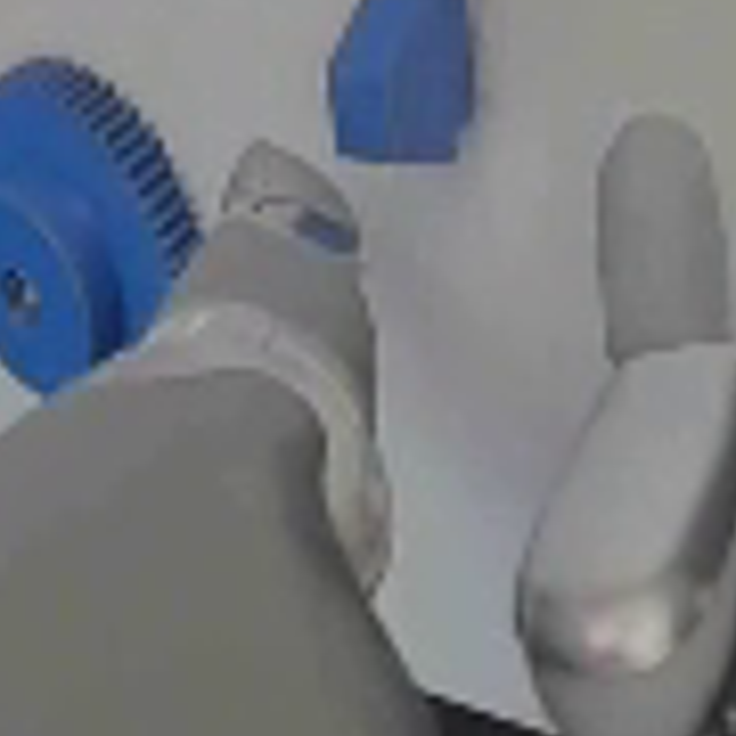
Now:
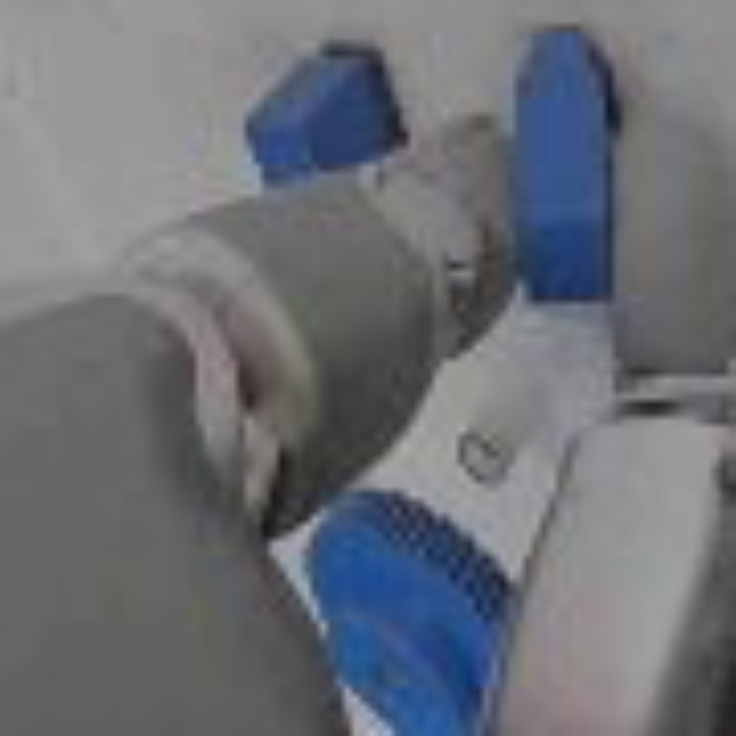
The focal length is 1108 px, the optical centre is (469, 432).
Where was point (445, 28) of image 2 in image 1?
out of view
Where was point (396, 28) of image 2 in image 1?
out of view
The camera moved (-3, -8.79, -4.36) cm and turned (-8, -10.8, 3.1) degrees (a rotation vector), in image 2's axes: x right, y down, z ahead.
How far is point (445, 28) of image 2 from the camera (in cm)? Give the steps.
In image 1: out of view, so can't triangulate
Estimated depth ≈ 14.2 cm
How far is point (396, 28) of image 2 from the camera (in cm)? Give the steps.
In image 1: out of view, so can't triangulate
Estimated depth ≈ 14.6 cm
